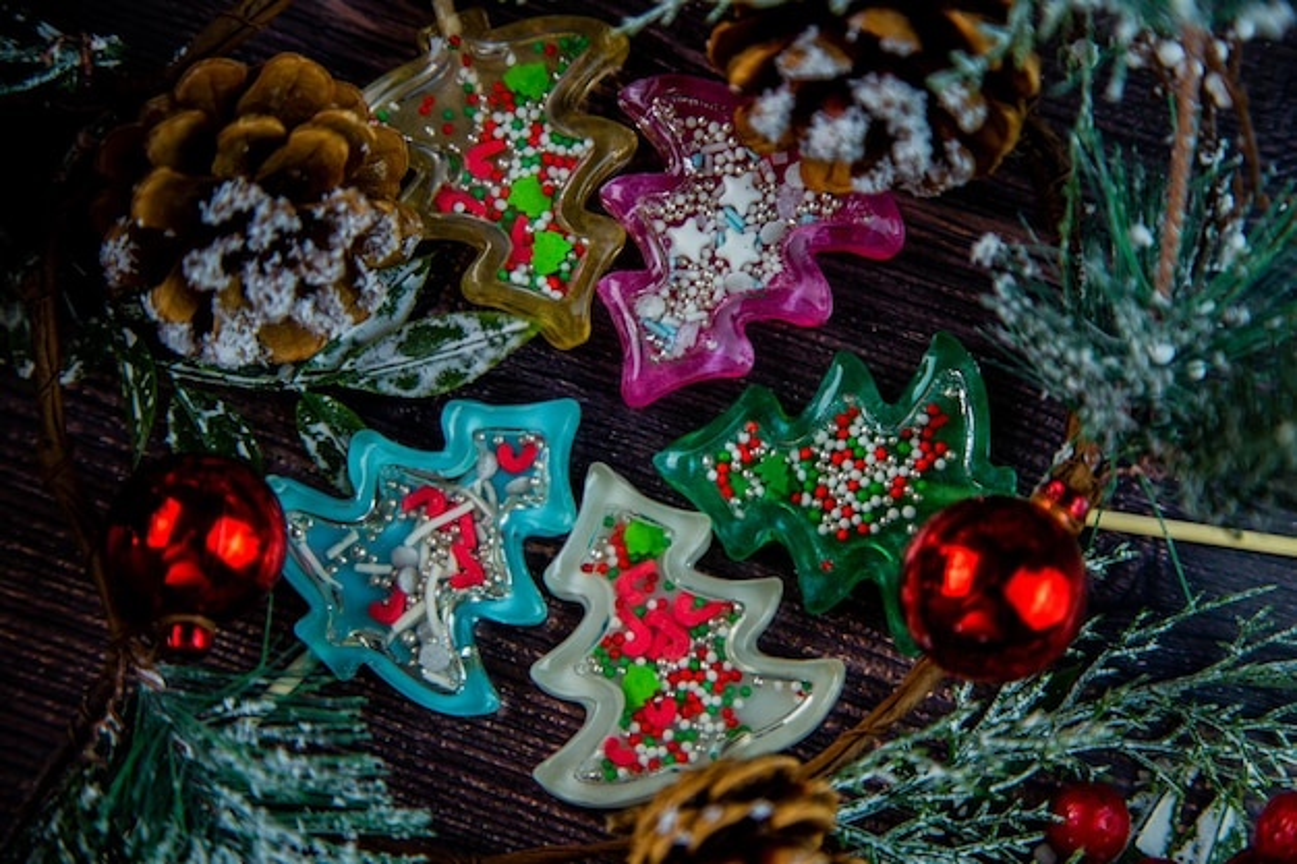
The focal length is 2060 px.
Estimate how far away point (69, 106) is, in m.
0.356
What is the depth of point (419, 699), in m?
0.370
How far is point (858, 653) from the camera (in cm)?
37.5
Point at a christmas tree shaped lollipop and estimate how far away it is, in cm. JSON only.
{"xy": [842, 471], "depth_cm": 37.3}
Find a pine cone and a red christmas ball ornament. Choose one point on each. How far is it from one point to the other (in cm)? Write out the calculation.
Pine cone: at (253, 212), depth ≈ 33.0 cm
Red christmas ball ornament: at (191, 545), depth ≈ 33.3 cm
Offset across the image ≈ 5.5 cm
Depth offset = 33.3 − 33.0 = 0.3 cm
Total distance = √(offset across the image² + depth offset²) = √(5.5² + 0.3²) = 5.5 cm
